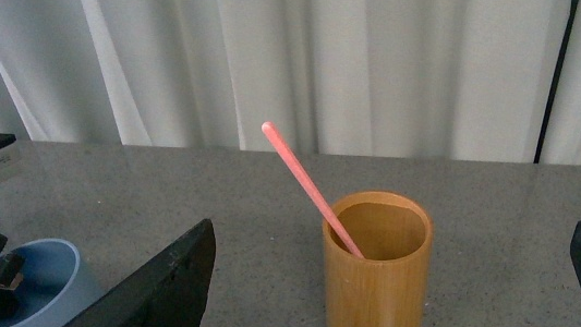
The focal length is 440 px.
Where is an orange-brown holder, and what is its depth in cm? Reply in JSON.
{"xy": [377, 289], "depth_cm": 30.0}
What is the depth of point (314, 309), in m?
0.412
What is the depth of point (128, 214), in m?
0.545
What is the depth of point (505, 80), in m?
0.565
